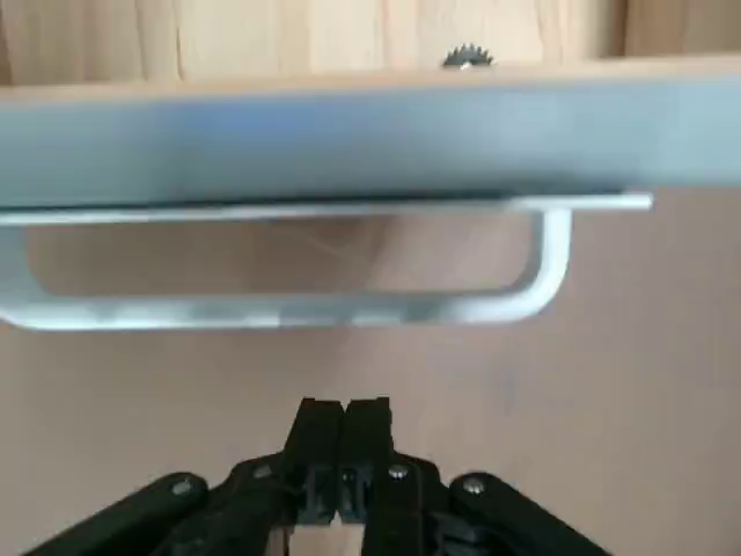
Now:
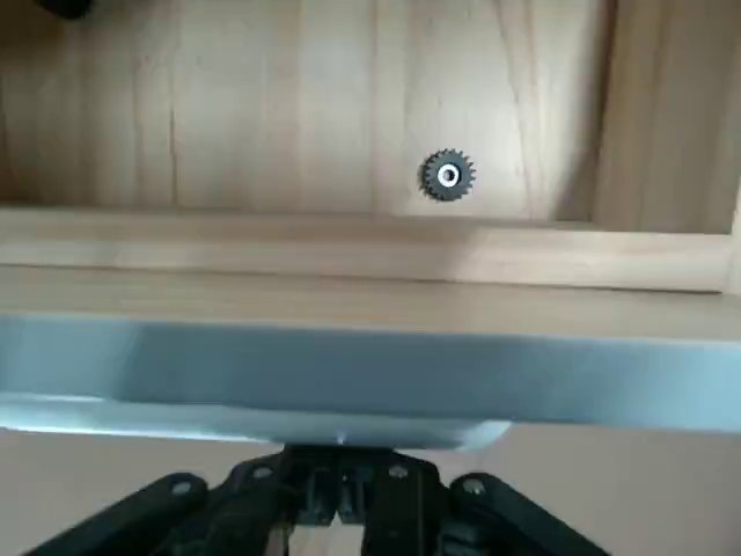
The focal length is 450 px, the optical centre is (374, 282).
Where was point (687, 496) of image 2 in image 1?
[725, 428]
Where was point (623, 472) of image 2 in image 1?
[657, 406]
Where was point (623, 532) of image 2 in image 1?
[660, 470]
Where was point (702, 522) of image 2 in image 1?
out of view
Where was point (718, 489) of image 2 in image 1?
out of view
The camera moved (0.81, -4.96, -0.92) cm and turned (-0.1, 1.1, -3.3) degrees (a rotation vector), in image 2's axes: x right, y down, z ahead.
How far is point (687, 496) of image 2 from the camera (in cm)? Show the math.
In image 1: (725, 428)
Lens distortion: small
Without the rotation = (725, 428) rotated by (0.1, -1.1, 3.3) degrees = (702, 444)
Parallax in y = 444 - 496 = -52 px
Pixels from centre = 444 - 282 = 162 px
Depth = (focal length × move down - pixels from centre × move ahead) / parallax = (450 × (-4.96) - 162 × (-0.92)) / (-52) = (-2232 - (-149.04)) / (-52) = -2082.96 / (-52) = 40.1 cm
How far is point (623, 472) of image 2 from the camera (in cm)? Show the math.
In image 1: (657, 406)
Lens distortion: small
Without the rotation = (657, 406) rotated by (0.1, -1.1, 3.3) degrees = (638, 419)
Parallax in y = 419 - 472 = -53 px
Pixels from centre = 419 - 282 = 137 px
Depth = (focal length × move down - pixels from centre × move ahead) / parallax = (450 × (-4.96) - 137 × (-0.92)) / (-53) = (-2232 - (-126.04)) / (-53) = -2105.96 / (-53) = 39.7 cm
